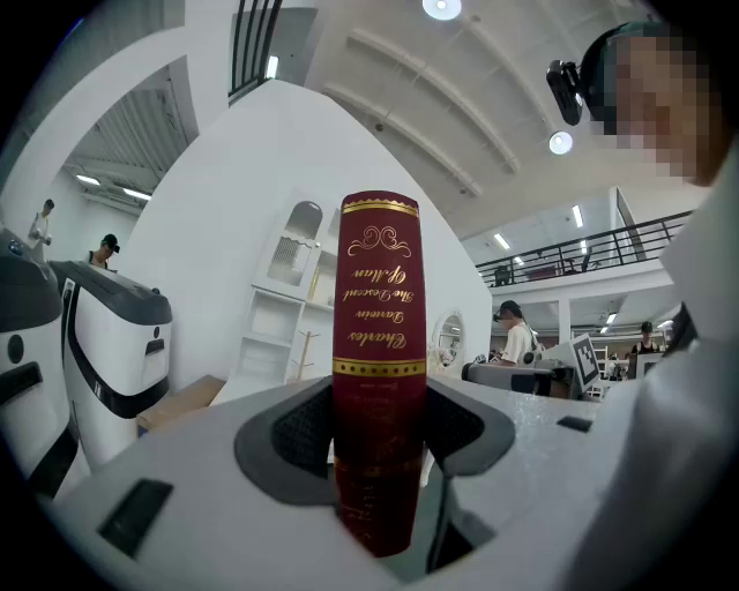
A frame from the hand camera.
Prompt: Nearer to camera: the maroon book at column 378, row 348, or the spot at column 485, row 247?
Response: maroon book at column 378, row 348

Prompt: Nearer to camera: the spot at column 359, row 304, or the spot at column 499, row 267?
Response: spot at column 359, row 304

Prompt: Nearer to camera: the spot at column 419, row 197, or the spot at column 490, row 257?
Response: spot at column 419, row 197

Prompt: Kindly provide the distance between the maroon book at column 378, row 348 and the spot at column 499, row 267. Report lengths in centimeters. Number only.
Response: 567.6

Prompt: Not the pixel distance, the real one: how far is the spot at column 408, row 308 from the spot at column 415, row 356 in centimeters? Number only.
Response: 2.6

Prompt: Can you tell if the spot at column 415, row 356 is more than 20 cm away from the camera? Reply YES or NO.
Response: NO

